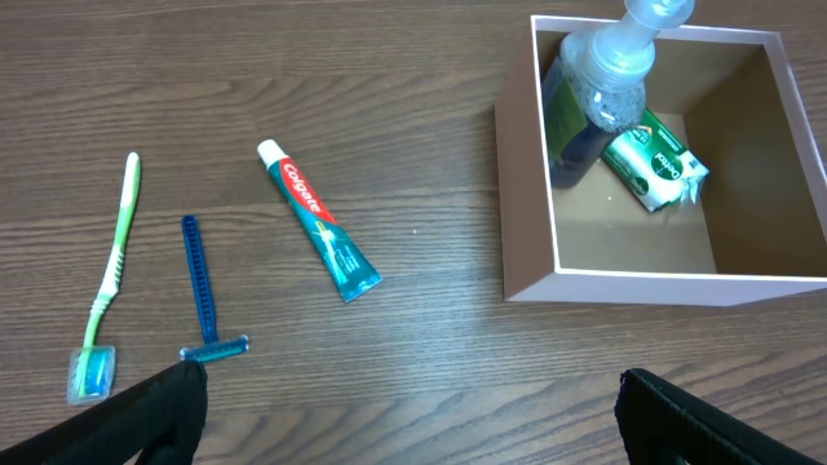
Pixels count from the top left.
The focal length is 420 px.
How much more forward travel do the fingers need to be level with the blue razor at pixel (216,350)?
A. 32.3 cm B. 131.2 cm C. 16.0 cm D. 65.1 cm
C. 16.0 cm

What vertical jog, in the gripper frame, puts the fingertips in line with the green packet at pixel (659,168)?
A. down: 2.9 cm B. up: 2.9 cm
A. down: 2.9 cm

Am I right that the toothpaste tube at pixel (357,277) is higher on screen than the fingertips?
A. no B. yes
B. yes

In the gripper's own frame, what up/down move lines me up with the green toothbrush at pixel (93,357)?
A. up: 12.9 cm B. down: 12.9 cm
B. down: 12.9 cm

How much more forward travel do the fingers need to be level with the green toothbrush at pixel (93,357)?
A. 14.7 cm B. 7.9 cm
A. 14.7 cm

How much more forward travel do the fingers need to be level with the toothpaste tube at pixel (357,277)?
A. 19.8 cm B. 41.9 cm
A. 19.8 cm

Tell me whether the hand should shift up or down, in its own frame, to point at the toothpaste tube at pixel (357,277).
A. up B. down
B. down

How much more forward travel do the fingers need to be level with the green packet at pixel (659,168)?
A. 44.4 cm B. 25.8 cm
B. 25.8 cm

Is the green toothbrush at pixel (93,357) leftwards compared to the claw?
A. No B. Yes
B. Yes

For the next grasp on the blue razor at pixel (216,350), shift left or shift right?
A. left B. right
A. left

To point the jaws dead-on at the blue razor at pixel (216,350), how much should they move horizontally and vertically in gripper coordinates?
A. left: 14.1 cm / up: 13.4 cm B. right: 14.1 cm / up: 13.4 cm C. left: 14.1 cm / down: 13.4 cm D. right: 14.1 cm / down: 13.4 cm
C. left: 14.1 cm / down: 13.4 cm

